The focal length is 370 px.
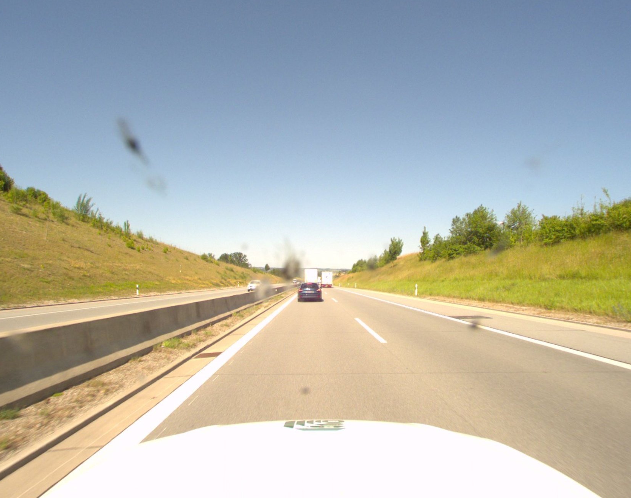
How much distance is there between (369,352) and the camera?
7.59m

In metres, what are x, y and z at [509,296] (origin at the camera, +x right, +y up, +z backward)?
(10.99, -2.72, -20.92)

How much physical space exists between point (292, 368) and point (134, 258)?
5696 centimetres

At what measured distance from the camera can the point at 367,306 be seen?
21466 millimetres

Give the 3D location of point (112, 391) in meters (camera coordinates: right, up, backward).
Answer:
(-2.83, -1.97, -4.96)

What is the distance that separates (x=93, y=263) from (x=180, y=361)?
3856cm

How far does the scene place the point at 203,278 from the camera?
71520 millimetres

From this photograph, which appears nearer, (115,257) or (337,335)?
(337,335)

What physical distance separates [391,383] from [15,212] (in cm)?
5609

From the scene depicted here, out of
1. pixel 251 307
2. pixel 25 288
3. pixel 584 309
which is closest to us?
pixel 584 309

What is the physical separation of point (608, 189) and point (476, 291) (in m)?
10.1

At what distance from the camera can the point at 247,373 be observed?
598cm

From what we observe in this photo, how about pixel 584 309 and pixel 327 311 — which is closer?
pixel 584 309

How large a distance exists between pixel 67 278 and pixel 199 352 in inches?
1178

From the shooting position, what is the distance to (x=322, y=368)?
6.25 m

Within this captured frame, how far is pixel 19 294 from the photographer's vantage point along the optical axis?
23.6m

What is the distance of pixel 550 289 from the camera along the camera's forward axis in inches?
743

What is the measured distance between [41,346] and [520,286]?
2349cm

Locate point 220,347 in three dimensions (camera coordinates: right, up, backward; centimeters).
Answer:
(-227, -233, -865)

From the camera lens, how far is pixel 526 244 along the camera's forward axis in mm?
32685

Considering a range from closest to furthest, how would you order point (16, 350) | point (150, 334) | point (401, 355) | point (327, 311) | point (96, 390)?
point (16, 350)
point (96, 390)
point (401, 355)
point (150, 334)
point (327, 311)

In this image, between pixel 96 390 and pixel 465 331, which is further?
pixel 465 331

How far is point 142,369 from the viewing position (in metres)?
6.13
